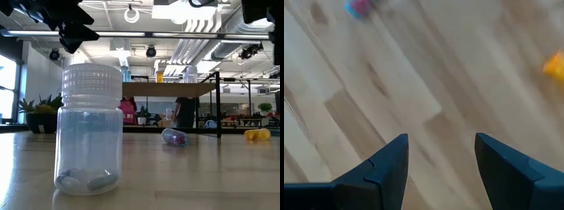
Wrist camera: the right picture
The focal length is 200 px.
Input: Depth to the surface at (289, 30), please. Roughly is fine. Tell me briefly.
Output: Looks like 0.28 m.
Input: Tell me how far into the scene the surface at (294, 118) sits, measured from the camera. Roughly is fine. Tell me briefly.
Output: I'd estimate 0.29 m.
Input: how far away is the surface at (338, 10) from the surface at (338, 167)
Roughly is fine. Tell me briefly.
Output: Looks like 0.21 m.
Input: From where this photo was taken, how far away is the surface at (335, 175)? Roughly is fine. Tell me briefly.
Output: About 0.28 m.
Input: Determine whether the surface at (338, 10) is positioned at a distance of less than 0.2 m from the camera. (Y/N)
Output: N
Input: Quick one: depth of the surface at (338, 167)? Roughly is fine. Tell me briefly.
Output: 0.28 m from the camera.
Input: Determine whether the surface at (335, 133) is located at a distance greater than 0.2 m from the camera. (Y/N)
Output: Y
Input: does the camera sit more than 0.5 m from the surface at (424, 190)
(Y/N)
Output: N
